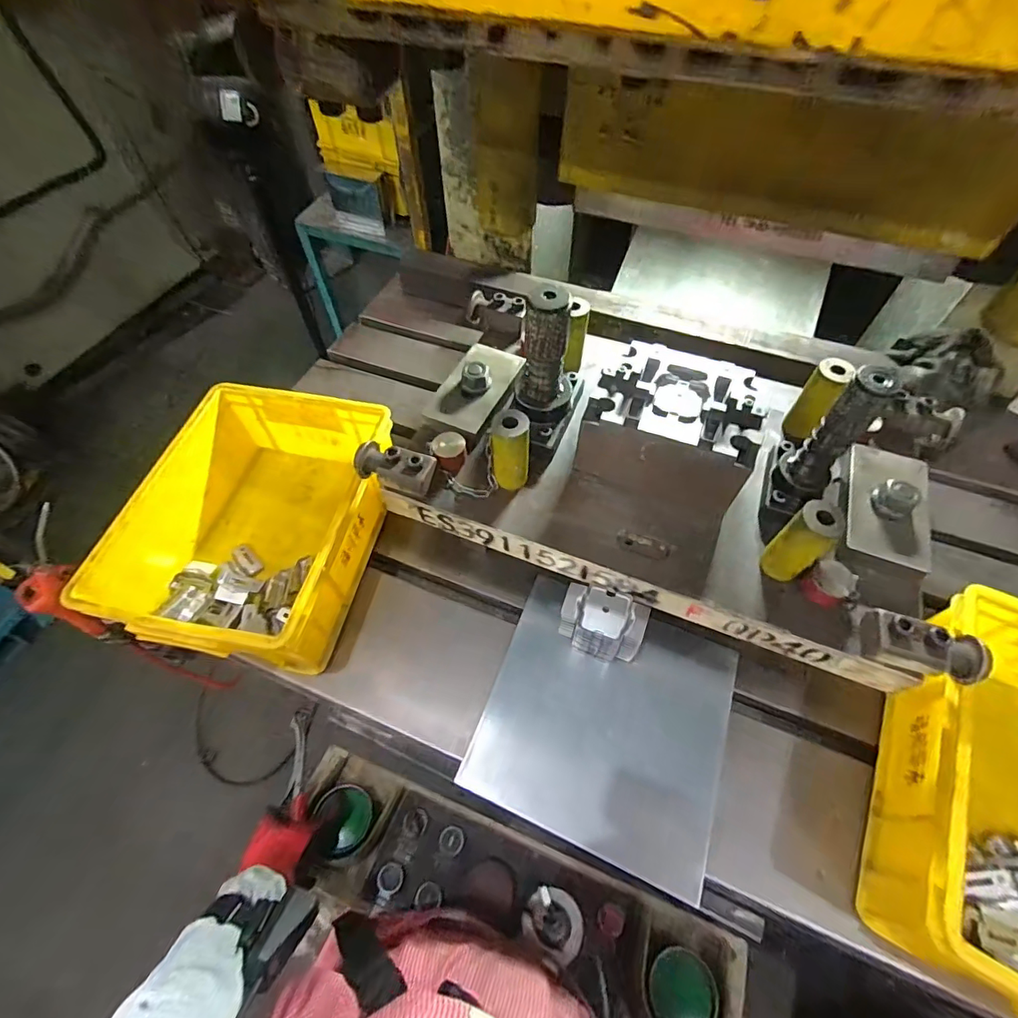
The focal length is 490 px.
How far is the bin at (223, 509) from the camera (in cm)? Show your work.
Edge pixels: (71, 575), (340, 634)
Actual span ~ 35.5 cm
Apparent span = sqrt((340 - 71)**2 + (634 - 575)**2) = 275 px
Distance from the camera = focal length * actual span / apparent span = 490 * 35.5 / 275 = 63.3 cm
